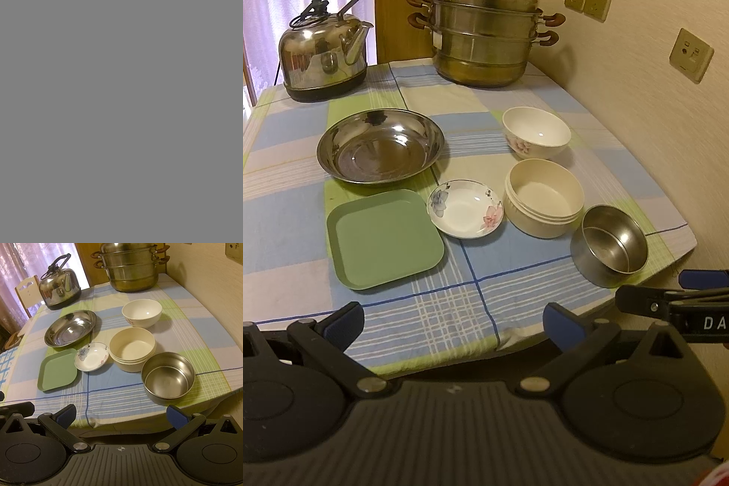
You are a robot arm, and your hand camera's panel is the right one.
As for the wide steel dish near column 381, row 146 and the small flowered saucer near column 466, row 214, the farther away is the wide steel dish.
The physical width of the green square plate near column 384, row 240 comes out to 14.0 centimeters.
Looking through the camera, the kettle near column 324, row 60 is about 48.3 centimeters away.
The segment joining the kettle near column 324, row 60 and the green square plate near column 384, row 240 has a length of 46.3 centimeters.
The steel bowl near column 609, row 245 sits 37.5 centimeters from the camera.
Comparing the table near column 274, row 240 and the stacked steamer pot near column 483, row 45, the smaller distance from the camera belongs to the table.
